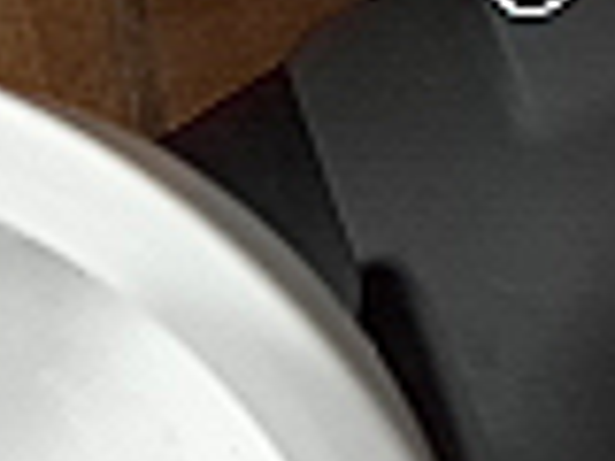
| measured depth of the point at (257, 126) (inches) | 22.3 |
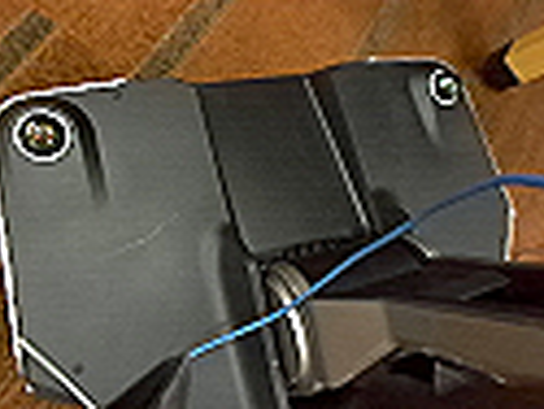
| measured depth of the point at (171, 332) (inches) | 15.3 |
